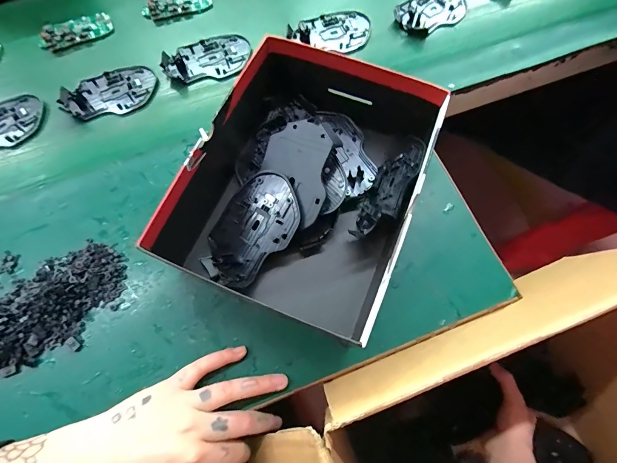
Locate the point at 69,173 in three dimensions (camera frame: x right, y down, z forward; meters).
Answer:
(-0.276, -0.066, 0.378)

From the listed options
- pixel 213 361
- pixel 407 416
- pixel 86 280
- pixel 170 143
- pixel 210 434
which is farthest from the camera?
pixel 407 416

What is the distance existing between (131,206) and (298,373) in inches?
9.97

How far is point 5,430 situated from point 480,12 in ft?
2.383

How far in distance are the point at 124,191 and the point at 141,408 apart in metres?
0.225

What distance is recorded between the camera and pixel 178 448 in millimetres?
251

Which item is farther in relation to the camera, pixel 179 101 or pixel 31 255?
pixel 179 101

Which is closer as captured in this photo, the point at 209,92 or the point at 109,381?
the point at 109,381

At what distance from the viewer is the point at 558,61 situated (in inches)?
17.03

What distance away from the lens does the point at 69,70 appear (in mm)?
431

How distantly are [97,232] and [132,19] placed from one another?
342mm

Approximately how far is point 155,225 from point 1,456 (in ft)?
0.663

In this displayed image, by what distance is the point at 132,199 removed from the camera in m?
0.368

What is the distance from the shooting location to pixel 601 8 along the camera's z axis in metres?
0.460

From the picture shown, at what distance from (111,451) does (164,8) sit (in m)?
0.534

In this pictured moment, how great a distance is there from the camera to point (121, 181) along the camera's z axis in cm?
37.5

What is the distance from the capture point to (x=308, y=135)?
0.310 metres

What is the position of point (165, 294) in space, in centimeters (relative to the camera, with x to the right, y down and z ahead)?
(-14.2, 6.3, 32.6)

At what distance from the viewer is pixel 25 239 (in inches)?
13.72

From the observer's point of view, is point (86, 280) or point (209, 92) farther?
point (209, 92)

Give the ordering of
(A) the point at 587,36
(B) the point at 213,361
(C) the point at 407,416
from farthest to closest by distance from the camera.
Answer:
(C) the point at 407,416 → (A) the point at 587,36 → (B) the point at 213,361

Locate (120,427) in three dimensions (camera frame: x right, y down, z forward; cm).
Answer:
(-15.0, 15.6, 26.2)

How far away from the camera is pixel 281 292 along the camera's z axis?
32.4cm
